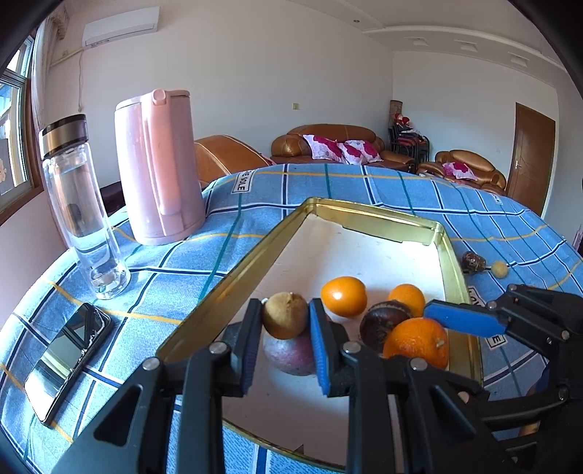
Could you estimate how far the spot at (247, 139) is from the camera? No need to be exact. 8 feet
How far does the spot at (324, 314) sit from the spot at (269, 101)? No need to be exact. 9 feet
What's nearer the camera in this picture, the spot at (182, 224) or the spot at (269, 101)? the spot at (182, 224)
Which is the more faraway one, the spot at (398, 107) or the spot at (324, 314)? the spot at (398, 107)
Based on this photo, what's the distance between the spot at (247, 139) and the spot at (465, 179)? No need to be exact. 10 feet
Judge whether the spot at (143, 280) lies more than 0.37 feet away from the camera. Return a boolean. true
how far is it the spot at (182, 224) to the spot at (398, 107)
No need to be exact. 16 feet
